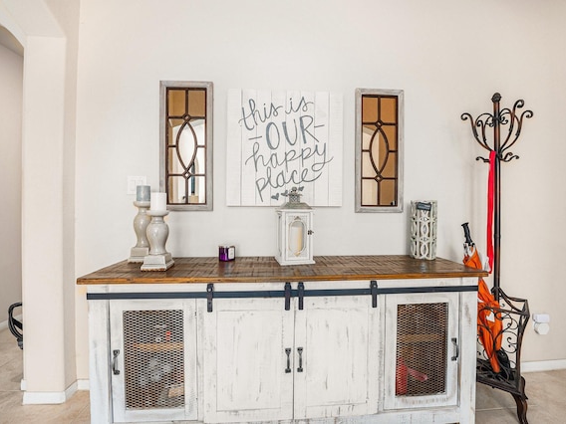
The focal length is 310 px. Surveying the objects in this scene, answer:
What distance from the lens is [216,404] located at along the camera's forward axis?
60.9 inches

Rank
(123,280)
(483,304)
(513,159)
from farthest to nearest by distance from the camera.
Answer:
(513,159), (483,304), (123,280)

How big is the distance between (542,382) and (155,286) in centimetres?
259

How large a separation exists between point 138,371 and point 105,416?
0.26 metres

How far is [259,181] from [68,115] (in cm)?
124

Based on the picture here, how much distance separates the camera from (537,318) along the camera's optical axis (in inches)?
88.0

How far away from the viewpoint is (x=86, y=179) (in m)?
2.02

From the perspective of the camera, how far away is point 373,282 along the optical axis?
5.18 ft

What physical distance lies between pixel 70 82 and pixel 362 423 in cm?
258

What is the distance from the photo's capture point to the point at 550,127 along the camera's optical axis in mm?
2243

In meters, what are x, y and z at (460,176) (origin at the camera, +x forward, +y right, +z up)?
(2.17, 1.24, 0.25)

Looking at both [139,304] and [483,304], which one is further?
[483,304]

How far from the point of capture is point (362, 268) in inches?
66.7

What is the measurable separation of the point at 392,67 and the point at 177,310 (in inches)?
79.5

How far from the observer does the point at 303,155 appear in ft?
6.74

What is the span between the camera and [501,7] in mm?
2194

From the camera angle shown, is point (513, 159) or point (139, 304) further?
point (513, 159)

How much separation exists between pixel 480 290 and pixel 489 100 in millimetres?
1326

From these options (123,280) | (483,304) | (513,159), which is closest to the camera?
(123,280)

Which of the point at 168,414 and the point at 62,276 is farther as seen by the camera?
the point at 62,276

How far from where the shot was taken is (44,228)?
1875mm

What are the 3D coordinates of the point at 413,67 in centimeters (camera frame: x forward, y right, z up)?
(213, 89, 99)

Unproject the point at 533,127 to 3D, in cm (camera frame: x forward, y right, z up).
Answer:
(223, 181, 61)
